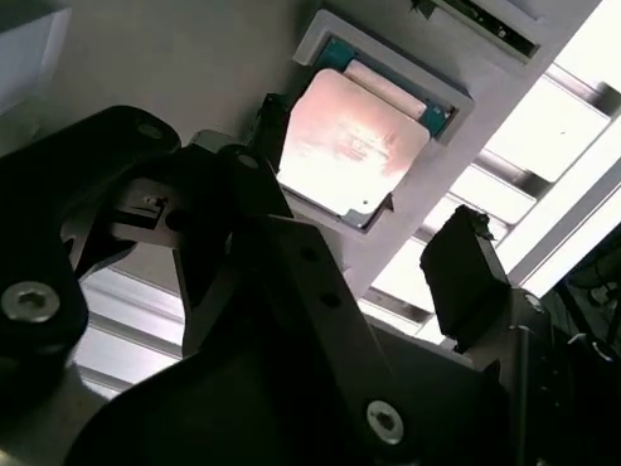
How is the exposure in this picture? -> Uneven, with blown-out highlights and very dark areas
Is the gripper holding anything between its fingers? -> Nothing that can be seen
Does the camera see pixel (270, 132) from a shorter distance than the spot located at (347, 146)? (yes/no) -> Yes
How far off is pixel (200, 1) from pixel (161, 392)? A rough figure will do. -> Close to 0.13 m.
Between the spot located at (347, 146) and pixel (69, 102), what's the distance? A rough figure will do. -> Roughly 0.10 m.
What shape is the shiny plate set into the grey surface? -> It is roughly square with rounded corners.
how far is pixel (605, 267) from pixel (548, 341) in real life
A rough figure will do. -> Estimated: 1.28 m.
